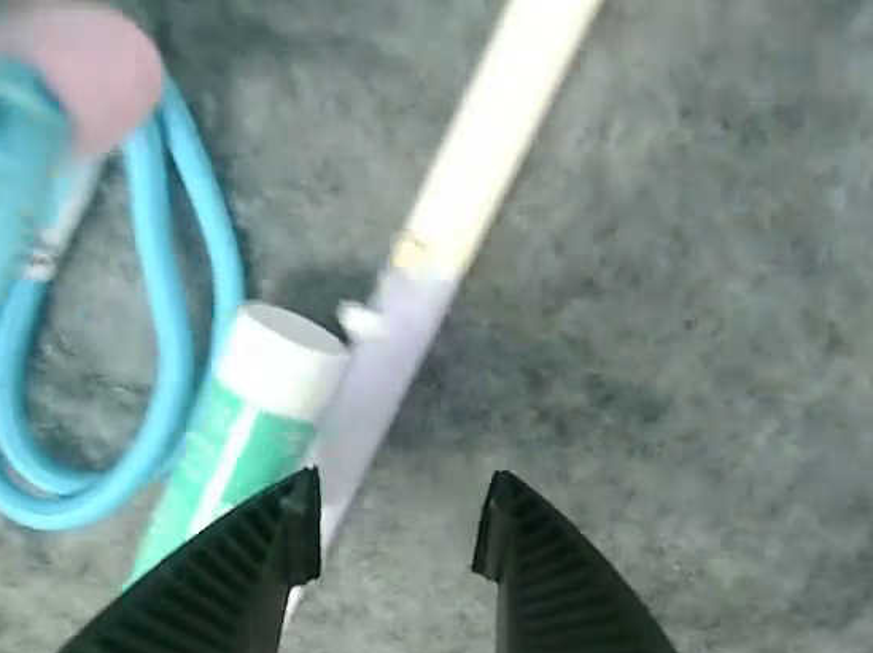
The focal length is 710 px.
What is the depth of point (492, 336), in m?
0.133
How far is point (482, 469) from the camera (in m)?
0.140
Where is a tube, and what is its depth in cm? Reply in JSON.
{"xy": [228, 439], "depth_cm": 12.3}
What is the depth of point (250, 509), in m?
0.118
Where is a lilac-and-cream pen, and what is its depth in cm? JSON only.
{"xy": [387, 358], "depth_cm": 13.4}
